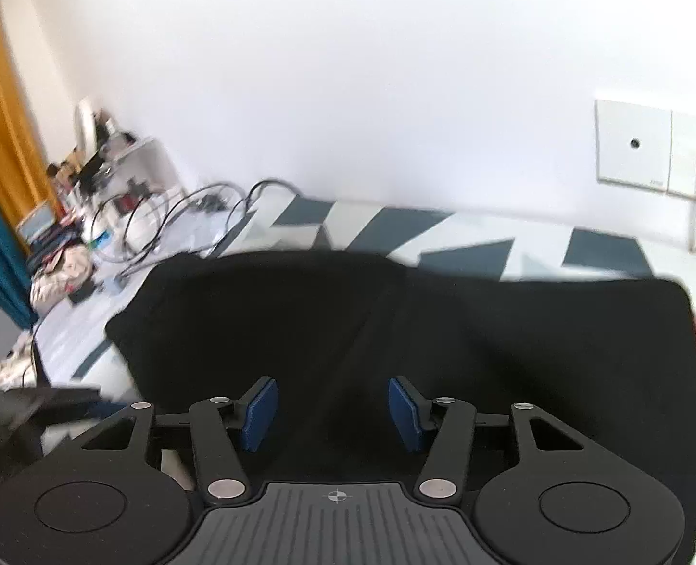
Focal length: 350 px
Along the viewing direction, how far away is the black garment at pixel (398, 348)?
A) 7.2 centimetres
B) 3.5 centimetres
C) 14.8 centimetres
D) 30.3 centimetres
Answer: D
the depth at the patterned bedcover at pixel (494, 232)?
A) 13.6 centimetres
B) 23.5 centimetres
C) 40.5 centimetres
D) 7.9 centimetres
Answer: C
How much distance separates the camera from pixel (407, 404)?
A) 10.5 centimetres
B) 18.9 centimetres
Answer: A
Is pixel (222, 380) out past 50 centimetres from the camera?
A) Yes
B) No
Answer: B
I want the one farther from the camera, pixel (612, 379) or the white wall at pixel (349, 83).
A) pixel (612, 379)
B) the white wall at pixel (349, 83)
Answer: B
